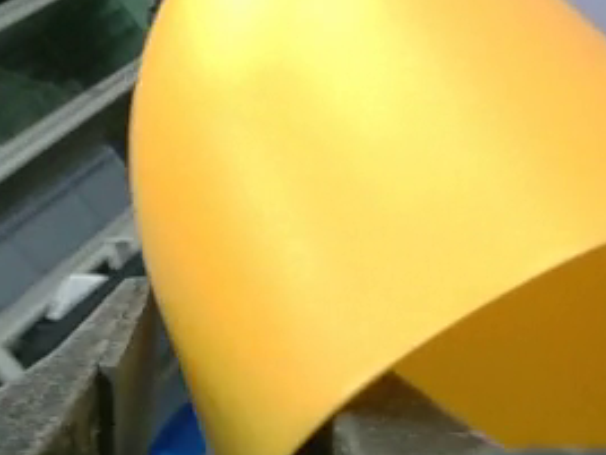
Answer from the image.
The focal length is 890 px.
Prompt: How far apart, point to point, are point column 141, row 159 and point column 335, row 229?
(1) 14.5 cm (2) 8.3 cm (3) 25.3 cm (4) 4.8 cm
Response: (4)

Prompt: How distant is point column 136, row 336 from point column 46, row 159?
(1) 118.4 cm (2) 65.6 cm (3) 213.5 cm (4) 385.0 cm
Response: (3)

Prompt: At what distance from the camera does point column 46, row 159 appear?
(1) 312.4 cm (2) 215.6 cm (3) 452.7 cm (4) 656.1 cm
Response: (2)

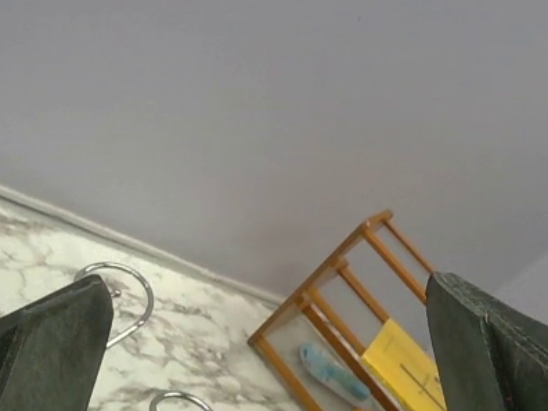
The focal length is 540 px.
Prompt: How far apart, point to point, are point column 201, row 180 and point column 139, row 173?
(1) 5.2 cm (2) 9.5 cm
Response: (2)

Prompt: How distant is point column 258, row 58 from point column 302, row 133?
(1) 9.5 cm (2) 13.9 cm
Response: (2)

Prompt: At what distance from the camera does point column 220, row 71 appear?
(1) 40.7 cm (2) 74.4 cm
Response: (2)

